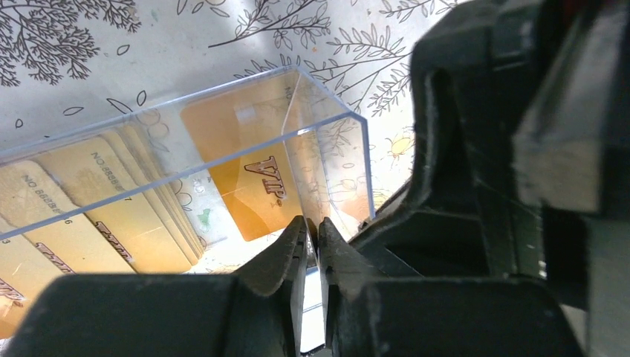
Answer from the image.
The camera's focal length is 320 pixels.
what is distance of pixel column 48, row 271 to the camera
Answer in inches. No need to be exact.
Estimated at 6 in.
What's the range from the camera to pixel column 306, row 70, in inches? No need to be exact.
Estimated at 6 in.
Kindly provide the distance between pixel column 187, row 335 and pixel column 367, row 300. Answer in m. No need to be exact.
Roughly 0.02 m in a straight line.
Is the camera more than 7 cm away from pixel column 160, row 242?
yes
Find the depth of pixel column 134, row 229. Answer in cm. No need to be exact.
I'd estimate 15 cm.
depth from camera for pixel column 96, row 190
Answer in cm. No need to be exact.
It's roughly 14 cm from the lens.
